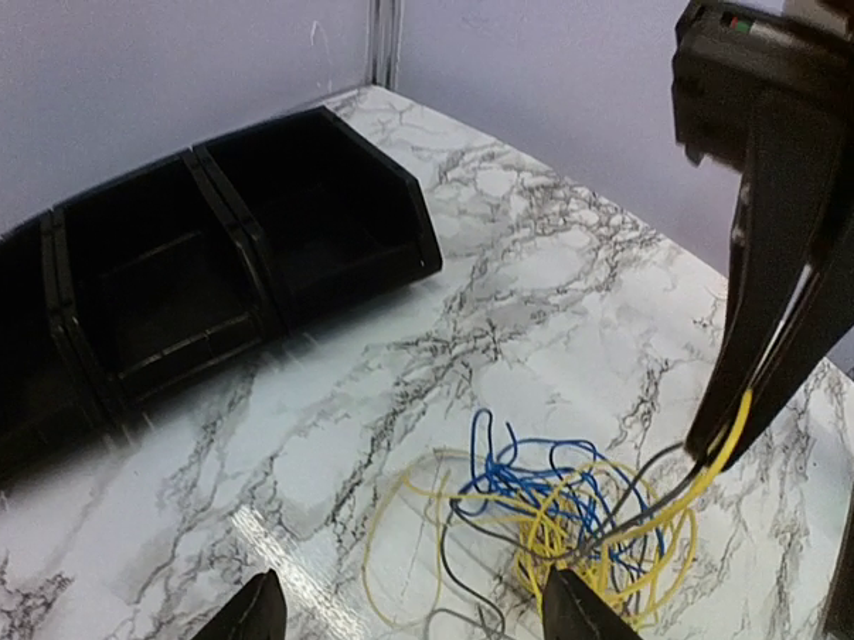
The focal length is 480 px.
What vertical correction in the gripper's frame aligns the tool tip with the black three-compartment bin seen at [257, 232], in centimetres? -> up 3.8 cm
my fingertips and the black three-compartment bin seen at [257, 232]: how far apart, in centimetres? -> 23.1 cm
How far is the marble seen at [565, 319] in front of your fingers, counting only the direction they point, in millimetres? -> 265 mm
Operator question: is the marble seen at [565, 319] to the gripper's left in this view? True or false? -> false
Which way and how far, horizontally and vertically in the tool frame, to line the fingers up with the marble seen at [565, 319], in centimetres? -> right 11.6 cm, then down 3.8 cm
